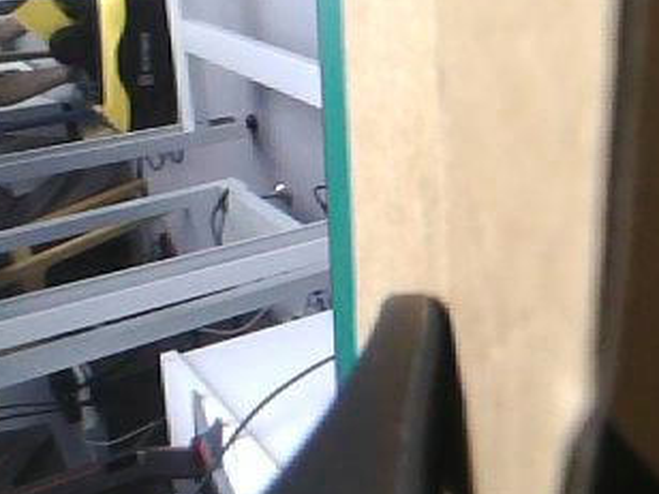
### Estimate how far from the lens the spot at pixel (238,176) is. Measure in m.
3.481

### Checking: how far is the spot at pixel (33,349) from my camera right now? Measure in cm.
217.0

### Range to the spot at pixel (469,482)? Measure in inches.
4.0

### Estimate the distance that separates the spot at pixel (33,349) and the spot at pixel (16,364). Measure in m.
0.043

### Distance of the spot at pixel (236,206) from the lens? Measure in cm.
323.7

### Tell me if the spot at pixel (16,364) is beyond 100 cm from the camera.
yes

